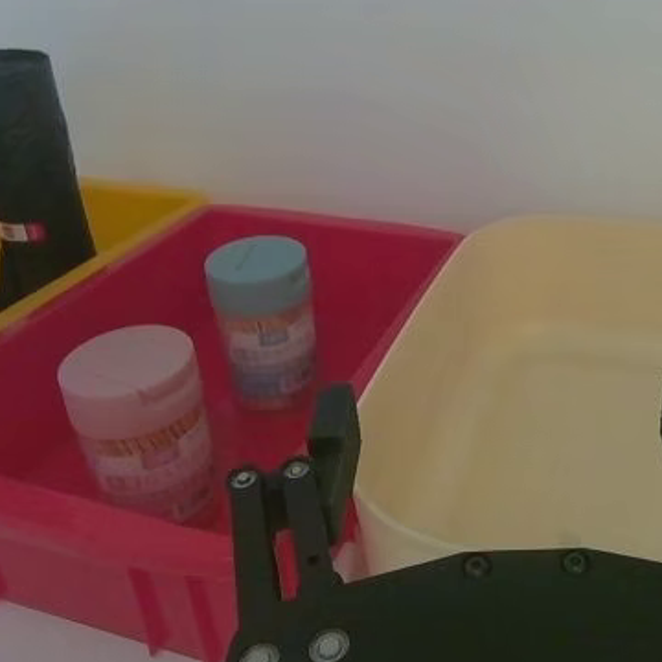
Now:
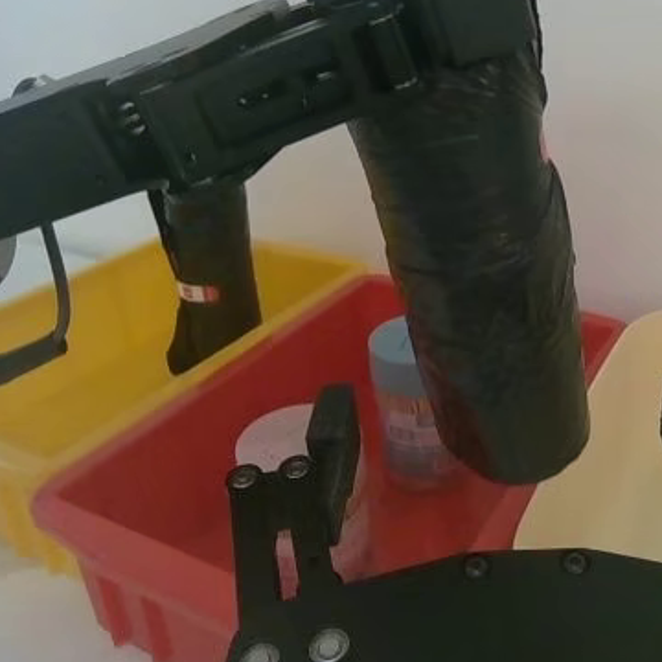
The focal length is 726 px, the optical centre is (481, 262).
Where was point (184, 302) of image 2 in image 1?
[5, 242]
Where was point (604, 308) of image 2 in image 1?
[447, 226]
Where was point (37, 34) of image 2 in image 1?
out of view
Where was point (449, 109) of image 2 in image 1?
moved
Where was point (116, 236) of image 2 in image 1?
out of view
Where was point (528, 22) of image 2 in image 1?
moved
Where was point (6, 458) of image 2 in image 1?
out of view
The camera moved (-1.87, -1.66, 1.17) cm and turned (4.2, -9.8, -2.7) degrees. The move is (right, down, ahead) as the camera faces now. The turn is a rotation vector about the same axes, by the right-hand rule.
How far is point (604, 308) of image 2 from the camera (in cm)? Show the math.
Match in image 1: (447, 226)
Lens distortion: small
Without the rotation = (447, 226) rotated by (-4.2, 9.8, 2.7) degrees = (572, 281)
Shift in x = 572 − 604 = -32 px
Pixels from centre = 572 − 481 = 91 px
Depth = (focal length × move right − pixels from centre × move ahead) / shift = (726 × (-1.87) − 91 × 1.17) / (-32) = (-1357.62 − 106.47) / (-32) = -1464.09 / (-32) = 45.8 cm
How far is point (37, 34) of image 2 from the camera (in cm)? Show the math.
Match in image 1: out of view, so can't triangulate
Depth ≈ 59.3 cm
